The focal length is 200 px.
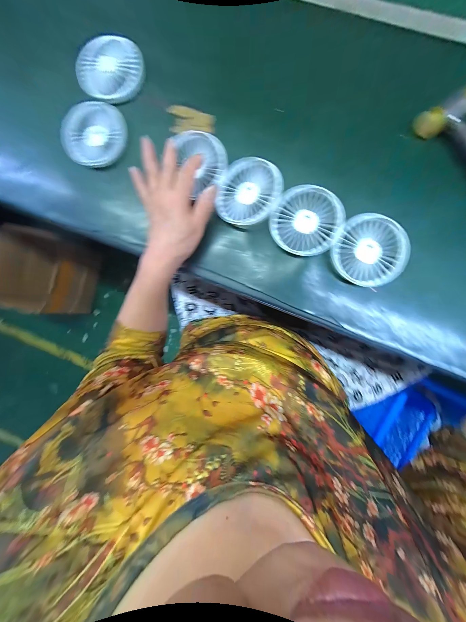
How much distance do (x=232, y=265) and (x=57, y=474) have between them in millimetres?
266

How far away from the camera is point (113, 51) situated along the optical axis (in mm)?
288

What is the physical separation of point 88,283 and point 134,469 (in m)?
1.104

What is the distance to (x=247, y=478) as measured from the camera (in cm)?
15.5

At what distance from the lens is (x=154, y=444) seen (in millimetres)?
160

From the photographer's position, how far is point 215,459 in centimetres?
15.4

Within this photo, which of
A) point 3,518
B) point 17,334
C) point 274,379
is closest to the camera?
point 3,518

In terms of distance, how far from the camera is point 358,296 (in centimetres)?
27.8

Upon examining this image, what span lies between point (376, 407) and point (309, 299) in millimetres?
571

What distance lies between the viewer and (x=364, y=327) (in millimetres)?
275

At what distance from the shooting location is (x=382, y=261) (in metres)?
0.261

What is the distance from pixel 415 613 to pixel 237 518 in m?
0.128

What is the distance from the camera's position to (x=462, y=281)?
10.60 inches

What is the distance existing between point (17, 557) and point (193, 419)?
11.3cm

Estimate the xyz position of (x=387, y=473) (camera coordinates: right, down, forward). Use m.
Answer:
(0.157, 0.164, 0.200)

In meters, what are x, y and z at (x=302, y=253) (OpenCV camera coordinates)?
(0.097, -0.079, 0.274)

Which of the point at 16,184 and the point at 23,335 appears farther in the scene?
the point at 23,335

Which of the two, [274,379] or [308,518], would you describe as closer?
[308,518]

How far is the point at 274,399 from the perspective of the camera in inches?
9.13

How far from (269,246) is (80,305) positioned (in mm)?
1077

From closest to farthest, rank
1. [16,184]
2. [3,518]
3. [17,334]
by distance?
[3,518]
[16,184]
[17,334]

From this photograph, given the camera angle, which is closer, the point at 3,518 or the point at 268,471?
the point at 3,518

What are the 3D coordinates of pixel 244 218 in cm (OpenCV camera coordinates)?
(1.6, -12.7, 27.2)
